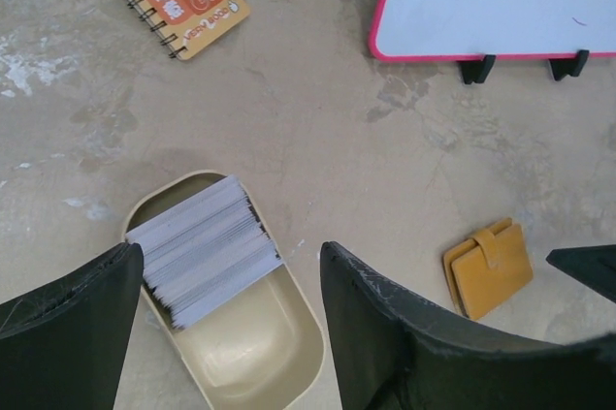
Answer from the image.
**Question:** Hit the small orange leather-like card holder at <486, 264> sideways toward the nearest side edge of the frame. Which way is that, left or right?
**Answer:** right

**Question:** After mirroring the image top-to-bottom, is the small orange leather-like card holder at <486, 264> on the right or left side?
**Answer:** right

